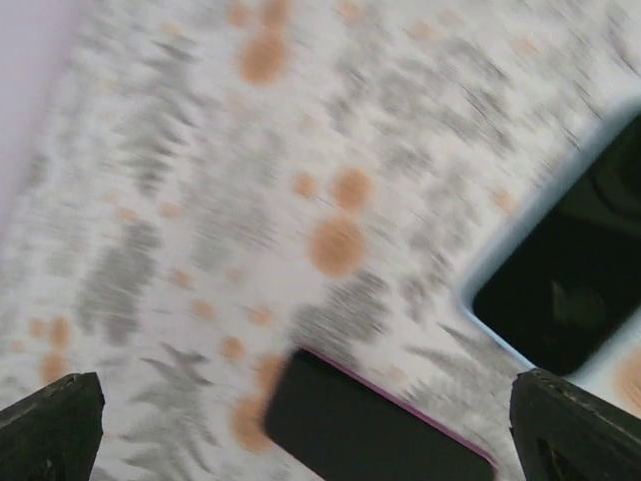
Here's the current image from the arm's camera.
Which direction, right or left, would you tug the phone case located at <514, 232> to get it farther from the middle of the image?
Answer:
right
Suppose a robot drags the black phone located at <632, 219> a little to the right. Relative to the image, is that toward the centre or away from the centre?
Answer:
away from the centre
